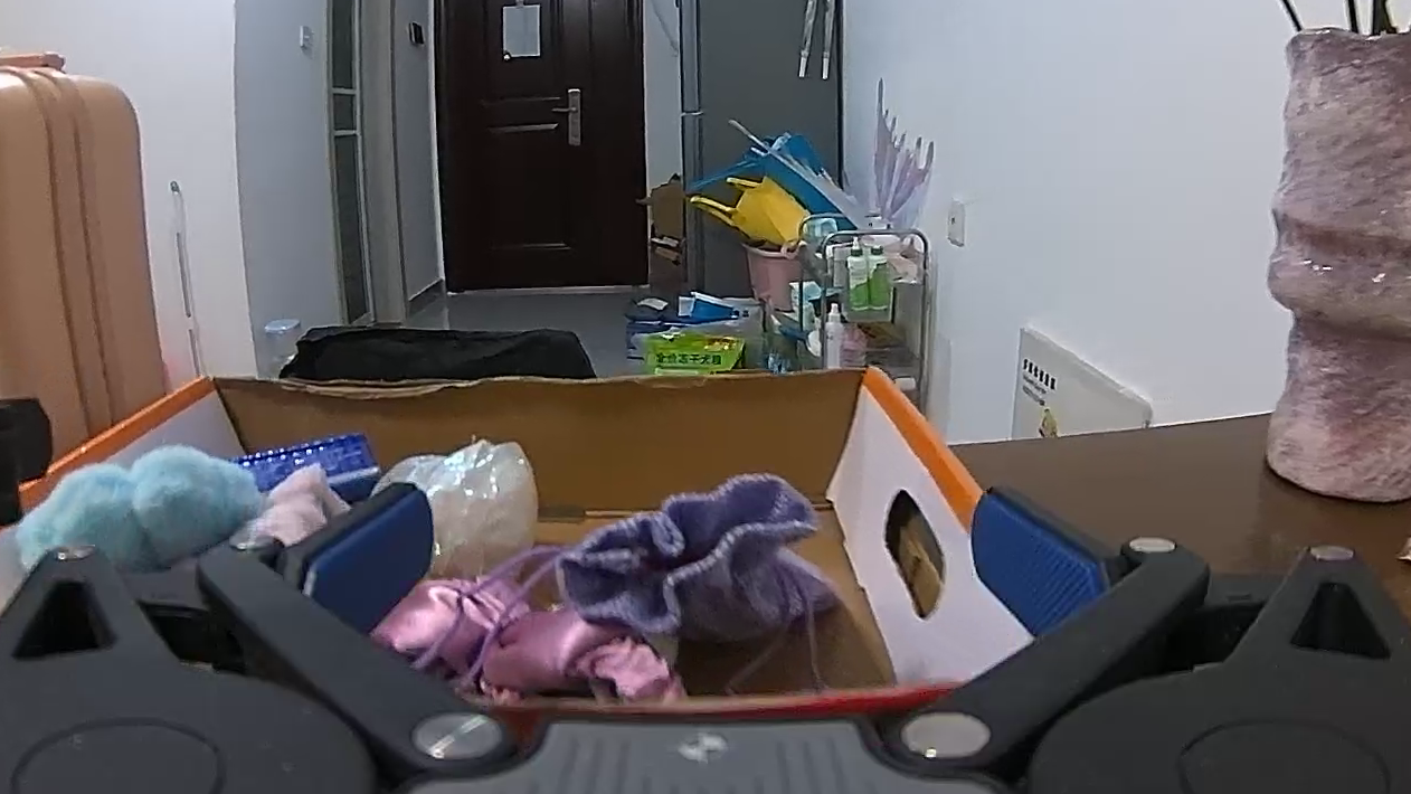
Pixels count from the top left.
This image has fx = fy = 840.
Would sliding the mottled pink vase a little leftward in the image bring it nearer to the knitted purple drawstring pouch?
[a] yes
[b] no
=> [a]
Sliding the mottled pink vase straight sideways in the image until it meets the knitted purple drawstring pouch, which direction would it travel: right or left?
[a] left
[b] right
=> [a]
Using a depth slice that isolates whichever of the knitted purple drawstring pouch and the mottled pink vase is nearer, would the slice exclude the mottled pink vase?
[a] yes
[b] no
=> [a]
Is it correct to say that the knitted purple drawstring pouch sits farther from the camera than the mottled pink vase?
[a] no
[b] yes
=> [a]
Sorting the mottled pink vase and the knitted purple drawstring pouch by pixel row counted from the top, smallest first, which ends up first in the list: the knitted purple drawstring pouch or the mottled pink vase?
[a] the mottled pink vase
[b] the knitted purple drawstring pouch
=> [a]
